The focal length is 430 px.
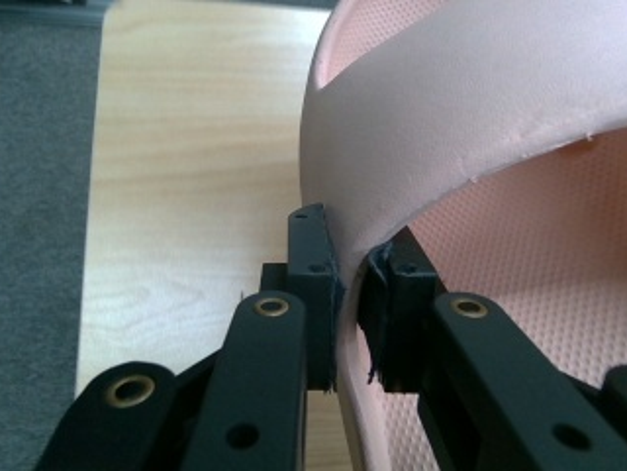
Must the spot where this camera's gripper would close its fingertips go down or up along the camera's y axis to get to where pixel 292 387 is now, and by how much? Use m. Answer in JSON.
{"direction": "down", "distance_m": 0.018}

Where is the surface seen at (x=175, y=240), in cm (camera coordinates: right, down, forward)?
(-7.0, 0.2, 21.4)

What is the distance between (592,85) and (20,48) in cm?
121.1

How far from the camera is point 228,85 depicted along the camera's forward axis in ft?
0.839

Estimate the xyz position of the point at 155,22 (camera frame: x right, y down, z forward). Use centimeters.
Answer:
(-9.8, -13.3, 26.1)

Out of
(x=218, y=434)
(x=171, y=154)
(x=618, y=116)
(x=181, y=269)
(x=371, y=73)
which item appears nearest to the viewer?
(x=218, y=434)

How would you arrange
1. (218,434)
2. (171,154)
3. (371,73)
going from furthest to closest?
(171,154), (371,73), (218,434)

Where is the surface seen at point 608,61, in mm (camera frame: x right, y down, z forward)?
(55, -32, 80)

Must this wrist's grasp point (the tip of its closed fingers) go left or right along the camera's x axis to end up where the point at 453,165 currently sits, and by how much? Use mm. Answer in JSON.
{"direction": "right", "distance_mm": 20}

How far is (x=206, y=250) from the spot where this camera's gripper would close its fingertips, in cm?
12.1

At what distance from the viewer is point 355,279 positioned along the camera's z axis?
93mm

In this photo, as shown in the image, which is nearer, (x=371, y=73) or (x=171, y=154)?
(x=371, y=73)

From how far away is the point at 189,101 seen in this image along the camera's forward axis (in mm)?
246

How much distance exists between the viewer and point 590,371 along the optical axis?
160mm

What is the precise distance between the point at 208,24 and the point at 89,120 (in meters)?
0.798

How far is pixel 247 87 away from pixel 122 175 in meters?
0.093

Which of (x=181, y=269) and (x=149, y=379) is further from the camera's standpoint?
(x=181, y=269)

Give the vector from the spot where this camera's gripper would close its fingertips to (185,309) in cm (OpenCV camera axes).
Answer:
(-6.8, 3.3, 9.1)

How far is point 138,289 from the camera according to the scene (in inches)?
7.94

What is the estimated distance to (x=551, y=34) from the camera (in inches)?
3.35

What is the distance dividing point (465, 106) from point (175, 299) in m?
0.164

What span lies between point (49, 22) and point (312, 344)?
1.236 m

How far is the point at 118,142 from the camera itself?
227 mm

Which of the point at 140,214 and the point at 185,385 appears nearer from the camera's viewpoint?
the point at 185,385

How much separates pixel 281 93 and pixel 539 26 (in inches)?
7.61

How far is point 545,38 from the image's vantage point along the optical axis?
8.5cm

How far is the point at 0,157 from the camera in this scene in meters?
0.856
